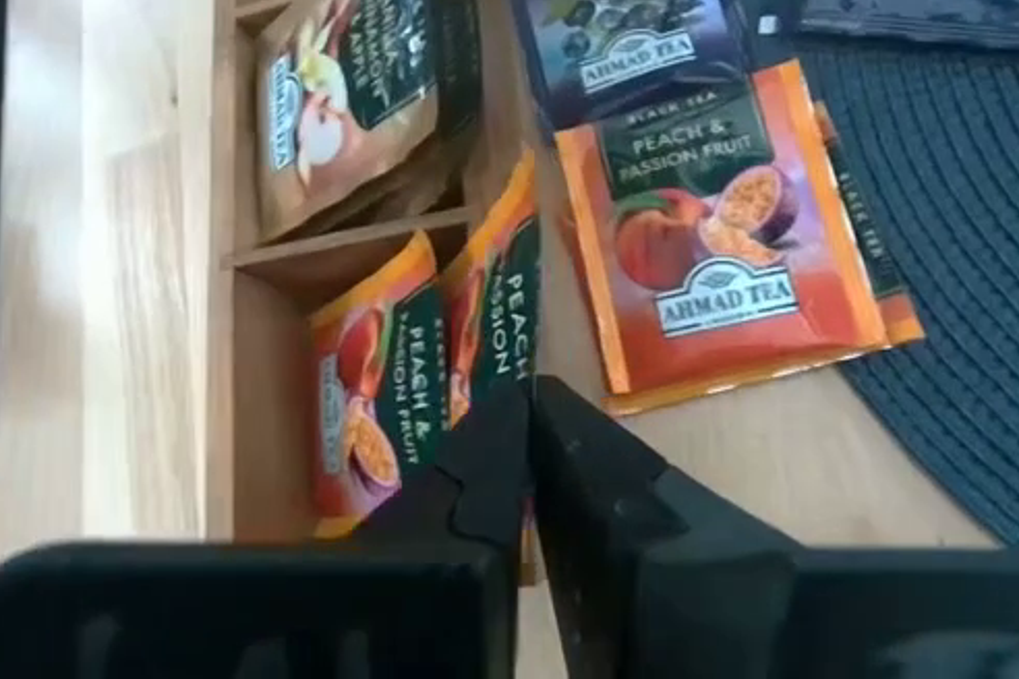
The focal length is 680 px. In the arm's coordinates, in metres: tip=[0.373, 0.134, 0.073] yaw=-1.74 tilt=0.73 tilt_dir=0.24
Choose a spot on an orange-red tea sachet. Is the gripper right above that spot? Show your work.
Orange-red tea sachet: pixel (500, 338)
Where the gripper would land: (603, 457)
Offset right in the image ~ -0.009 m
Offset up in the image ~ 0.018 m
Image right, in the arm's axes = (cos(yaw), sin(yaw)) = (cos(-1.74), sin(-1.74)) = (-0.168, -0.986)
Image up, in the arm's axes = (-sin(yaw), cos(yaw)) = (0.986, -0.168)
Move = offset right * image right + offset up * image up = -0.009 * (-0.168, -0.986) + 0.018 * (0.986, -0.168) = (0.019, 0.006) m
Goal = tip + move = (0.373, 0.134) + (0.019, 0.006) = (0.392, 0.140) m
Length of the move = sqrt(0.019**2 + 0.006**2) = 0.01992 m
Lined up (within 0.02 m)? 0.01992 < 0.02, so yes
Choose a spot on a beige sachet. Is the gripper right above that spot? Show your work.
Beige sachet: pixel (348, 77)
Where the gripper would land: (603, 457)
Offset right in the image ~ -0.046 m
Offset up in the image ~ 0.085 m
Image right, in the arm's axes = (cos(yaw), sin(yaw)) = (cos(-1.74), sin(-1.74)) = (-0.168, -0.986)
Image up, in the arm's axes = (-sin(yaw), cos(yaw)) = (0.986, -0.168)
Move = offset right * image right + offset up * image up = -0.046 * (-0.168, -0.986) + 0.085 * (0.986, -0.168) = (0.092, 0.031) m
Goal = tip + move = (0.373, 0.134) + (0.092, 0.031) = (0.465, 0.165) m
Length of the move = sqrt(0.092**2 + 0.031**2) = 0.097 m
Lined up (within 0.02 m)? 0.097 >= 0.02, so no
